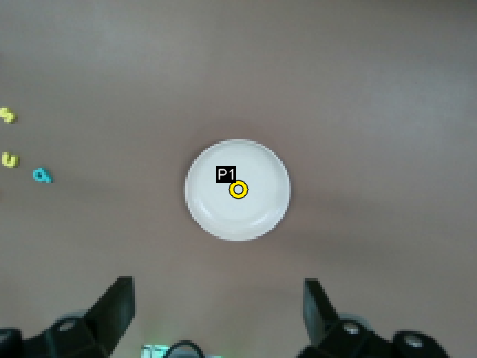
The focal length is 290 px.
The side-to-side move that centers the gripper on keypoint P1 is 0.012 m right.
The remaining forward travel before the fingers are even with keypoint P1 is 0.401 m.
